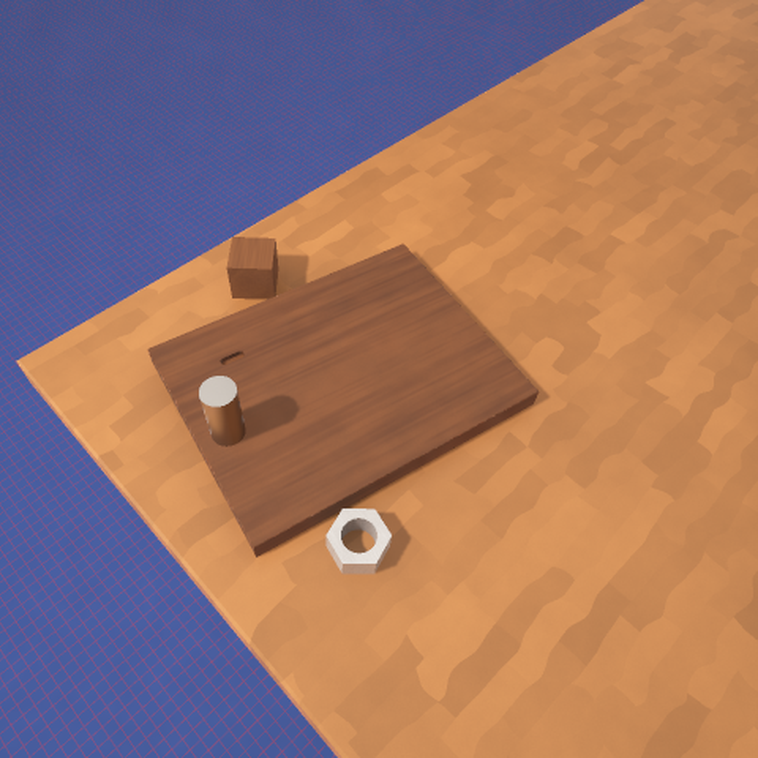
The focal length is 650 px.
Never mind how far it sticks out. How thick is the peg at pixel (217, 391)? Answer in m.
0.021 m
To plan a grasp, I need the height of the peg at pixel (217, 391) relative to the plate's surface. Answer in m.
0.044 m
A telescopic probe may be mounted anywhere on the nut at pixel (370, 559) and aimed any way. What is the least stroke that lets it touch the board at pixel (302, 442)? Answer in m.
0.006 m
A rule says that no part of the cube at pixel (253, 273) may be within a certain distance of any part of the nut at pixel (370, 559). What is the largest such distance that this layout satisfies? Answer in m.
0.183 m
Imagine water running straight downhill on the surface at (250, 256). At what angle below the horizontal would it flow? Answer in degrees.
0 deg
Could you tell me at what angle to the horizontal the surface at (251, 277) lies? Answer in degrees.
89 deg
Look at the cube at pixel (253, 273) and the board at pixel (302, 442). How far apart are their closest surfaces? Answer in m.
0.010 m
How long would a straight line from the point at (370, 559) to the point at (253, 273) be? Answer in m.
0.221 m
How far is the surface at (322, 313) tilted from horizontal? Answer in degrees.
0 deg
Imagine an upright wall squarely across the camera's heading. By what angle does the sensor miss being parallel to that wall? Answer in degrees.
54 deg
